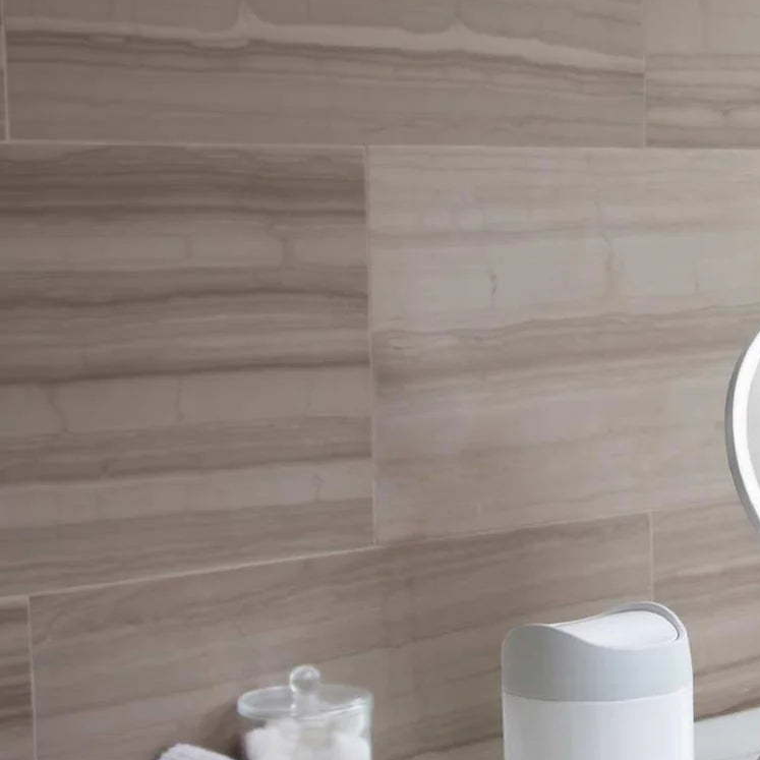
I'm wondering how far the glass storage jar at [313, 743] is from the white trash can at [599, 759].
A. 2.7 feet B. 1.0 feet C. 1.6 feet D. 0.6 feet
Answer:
B
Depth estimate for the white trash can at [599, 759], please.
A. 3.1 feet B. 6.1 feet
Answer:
B
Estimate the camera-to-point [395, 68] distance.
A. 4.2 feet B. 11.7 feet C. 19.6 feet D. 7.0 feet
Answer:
D
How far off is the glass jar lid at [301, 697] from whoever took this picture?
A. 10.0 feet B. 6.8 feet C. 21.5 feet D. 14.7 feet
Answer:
B
